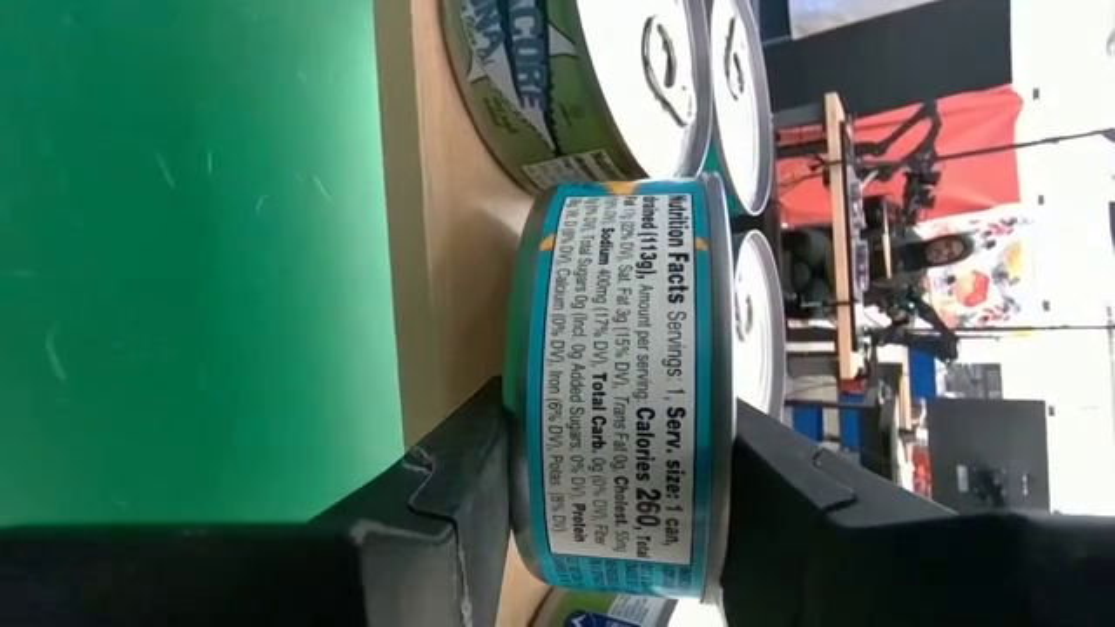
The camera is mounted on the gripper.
Query: how wide is the blue-labelled can, more than 0.02 m? Write 1 for yes and 0 for no.
Result: 1
Query: Find the distance between the blue-labelled can and the camera. I need it in metres. Tell me briefly.
Result: About 0.081 m.
Query: How much does the blue-labelled can measure along its longest side, in metres? Tell me briefly.
Result: About 0.068 m.
